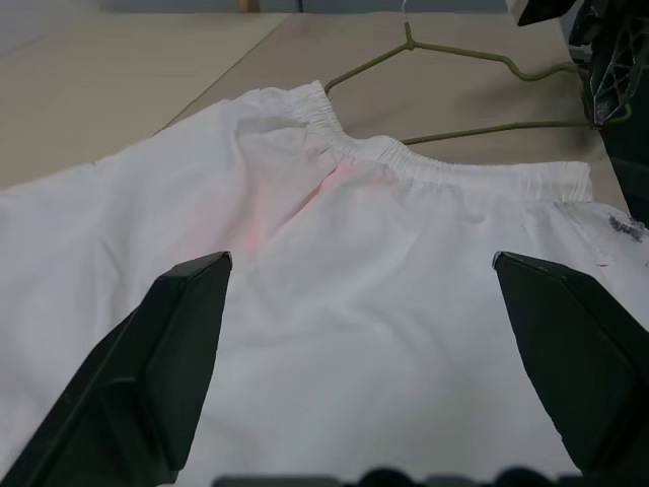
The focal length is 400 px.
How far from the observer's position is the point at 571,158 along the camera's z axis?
0.273 m

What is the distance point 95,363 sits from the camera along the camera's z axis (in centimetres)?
6.2

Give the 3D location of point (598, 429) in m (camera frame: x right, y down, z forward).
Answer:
(0.046, 0.031, 0.066)

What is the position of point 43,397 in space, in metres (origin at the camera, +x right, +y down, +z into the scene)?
(-0.122, 0.066, 0.171)

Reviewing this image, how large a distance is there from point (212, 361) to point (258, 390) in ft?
0.288

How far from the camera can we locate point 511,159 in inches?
11.02

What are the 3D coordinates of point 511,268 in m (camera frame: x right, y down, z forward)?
(0.046, 0.006, 0.097)

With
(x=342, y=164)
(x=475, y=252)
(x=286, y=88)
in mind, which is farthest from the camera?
(x=286, y=88)

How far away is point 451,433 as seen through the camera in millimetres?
150

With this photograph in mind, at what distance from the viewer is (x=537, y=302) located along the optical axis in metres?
0.085

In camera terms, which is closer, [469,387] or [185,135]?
[469,387]

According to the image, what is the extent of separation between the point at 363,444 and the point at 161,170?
0.796ft

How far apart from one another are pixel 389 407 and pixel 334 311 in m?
0.053

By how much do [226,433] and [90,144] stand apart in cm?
31.1

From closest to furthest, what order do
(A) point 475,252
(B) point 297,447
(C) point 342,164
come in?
(B) point 297,447 < (A) point 475,252 < (C) point 342,164

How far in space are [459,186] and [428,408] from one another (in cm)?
13.9

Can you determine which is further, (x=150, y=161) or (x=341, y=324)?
(x=150, y=161)

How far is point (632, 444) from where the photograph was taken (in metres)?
0.060

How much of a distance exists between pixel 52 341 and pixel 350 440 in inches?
5.96

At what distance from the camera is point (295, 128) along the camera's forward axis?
30.9cm

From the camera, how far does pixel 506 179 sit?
241 millimetres

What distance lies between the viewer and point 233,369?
0.176 metres
